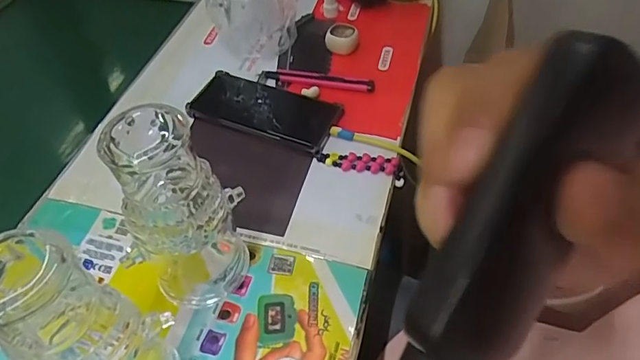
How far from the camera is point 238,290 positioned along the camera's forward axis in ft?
1.36

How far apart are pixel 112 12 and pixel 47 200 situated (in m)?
0.48

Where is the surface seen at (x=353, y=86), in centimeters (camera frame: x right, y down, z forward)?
(3.9, -11.0, 57.1)

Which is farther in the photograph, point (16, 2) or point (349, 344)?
point (16, 2)

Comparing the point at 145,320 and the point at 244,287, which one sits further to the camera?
the point at 244,287

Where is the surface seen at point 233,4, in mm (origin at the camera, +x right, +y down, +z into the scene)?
(-104, -211, 580)

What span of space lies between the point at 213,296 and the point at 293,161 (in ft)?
0.56

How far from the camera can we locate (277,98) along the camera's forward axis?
0.56 meters

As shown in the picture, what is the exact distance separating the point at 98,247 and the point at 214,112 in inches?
7.56

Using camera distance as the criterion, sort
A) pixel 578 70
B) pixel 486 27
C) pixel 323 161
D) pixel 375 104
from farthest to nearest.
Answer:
1. pixel 486 27
2. pixel 375 104
3. pixel 323 161
4. pixel 578 70

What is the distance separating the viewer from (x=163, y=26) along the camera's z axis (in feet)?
2.83

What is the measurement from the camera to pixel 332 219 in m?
0.46

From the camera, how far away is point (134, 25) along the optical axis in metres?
0.86

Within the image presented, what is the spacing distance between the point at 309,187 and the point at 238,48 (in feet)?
0.79

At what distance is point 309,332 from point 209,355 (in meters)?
0.08

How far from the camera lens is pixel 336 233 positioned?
17.63 inches

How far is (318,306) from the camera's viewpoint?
40.4 centimetres

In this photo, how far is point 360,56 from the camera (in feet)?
2.03

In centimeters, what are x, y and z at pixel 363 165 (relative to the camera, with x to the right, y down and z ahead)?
(4.5, -1.5, 49.5)

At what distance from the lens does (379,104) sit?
0.58 m

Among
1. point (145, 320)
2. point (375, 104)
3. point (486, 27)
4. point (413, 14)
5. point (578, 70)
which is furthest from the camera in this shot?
point (486, 27)

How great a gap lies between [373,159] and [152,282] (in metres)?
0.24
